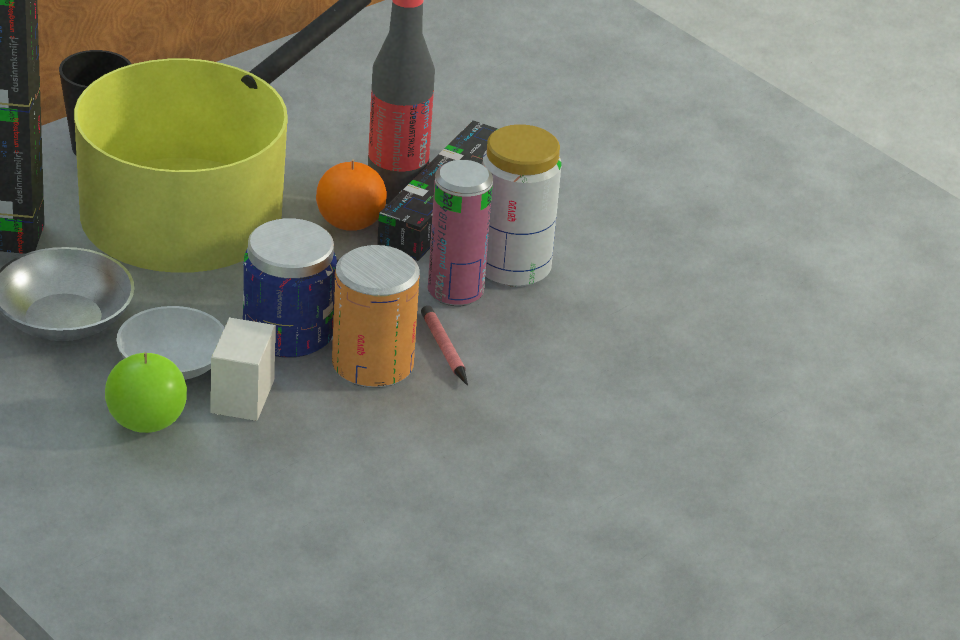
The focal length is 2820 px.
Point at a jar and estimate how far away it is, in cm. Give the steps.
Pixel: (291, 284)
Opposite edges: (285, 357), (292, 219)
Apparent size = sqrt((292 - 285)^2 + (357 - 219)^2) = 138 px
Physical size: about 12.4 cm
Depth = focal length * physical size / apparent size = 2820 * 12.4 / 138 = 253.4 cm
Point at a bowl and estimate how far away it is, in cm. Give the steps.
Pixel: (173, 337)
Opposite edges: (124, 322), (212, 351)
Apparent size = sqrt((212 - 124)^2 + (351 - 322)^2) = 93 px
Physical size: about 8.3 cm
Depth = focal length * physical size / apparent size = 2820 * 8.3 / 93 = 251.7 cm
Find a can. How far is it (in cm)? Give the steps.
Pixel: (459, 232)
Opposite edges: (455, 305), (465, 160)
Apparent size = sqrt((465 - 455)^2 + (305 - 160)^2) = 145 px
Physical size: about 14.0 cm
Depth = focal length * physical size / apparent size = 2820 * 14.0 / 145 = 272.3 cm
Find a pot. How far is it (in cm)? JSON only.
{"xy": [187, 135], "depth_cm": 278.3}
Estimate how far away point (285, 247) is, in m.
2.51
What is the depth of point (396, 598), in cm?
230.0
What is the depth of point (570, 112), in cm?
292.0
